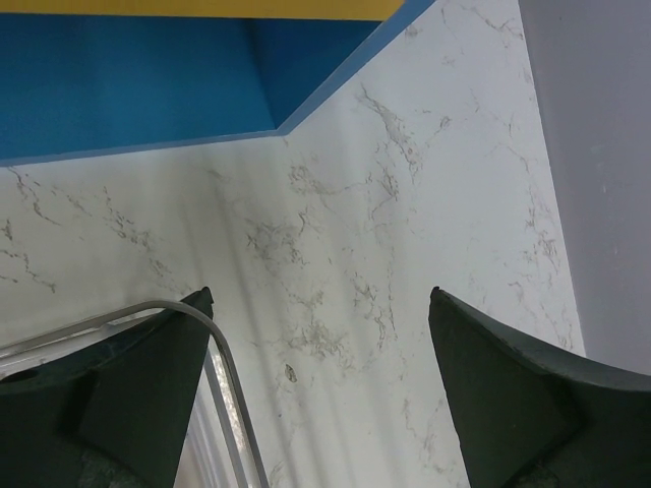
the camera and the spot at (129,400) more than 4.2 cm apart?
Yes.

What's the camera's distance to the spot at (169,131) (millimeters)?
Its depth is about 213 mm.

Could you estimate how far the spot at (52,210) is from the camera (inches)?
Approximately 7.8 in.

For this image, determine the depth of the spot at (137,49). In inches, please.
8.2 in or so.

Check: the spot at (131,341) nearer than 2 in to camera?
No.

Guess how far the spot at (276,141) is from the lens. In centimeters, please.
Close to 25.0 cm.

